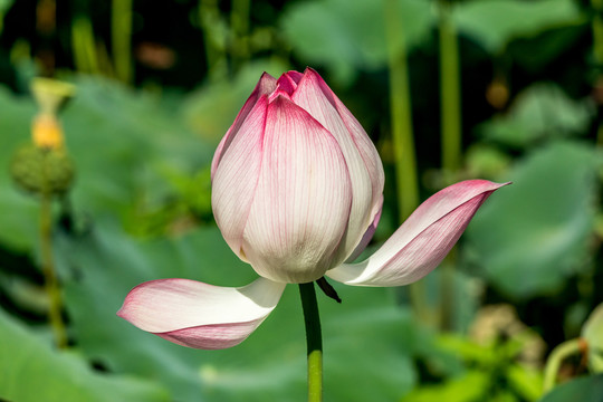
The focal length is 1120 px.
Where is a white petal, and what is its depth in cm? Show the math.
Location: (297, 199)
Endpoints: (293, 281), (302, 109)
Span in the image = √((302 − 293)² + (281 − 109)²) = 172 px
Real span ≈ 7.8 cm
Distance from the camera = focal length × real span ÷ span in the image = 1120 × 7.8 ÷ 172 = 50.8 cm
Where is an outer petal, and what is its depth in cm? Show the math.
Location: (352, 153)
Endpoints: (309, 68), (372, 222)
Span in the image = √((372 − 309)² + (222 − 68)²) = 166 px
Real span ≈ 7.8 cm
Distance from the camera = focal length × real span ÷ span in the image = 1120 × 7.8 ÷ 166 = 52.6 cm
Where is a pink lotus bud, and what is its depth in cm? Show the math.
Location: (298, 216)
Endpoints: (127, 319), (489, 182)
Span in the image = √((489 − 127)² + (319 − 182)²) = 387 px
Real span ≈ 17.7 cm
Distance from the camera = focal length × real span ÷ span in the image = 1120 × 17.7 ÷ 387 = 51.2 cm
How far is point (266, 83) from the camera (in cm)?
54.8
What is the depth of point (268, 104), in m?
0.51
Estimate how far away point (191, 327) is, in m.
0.50
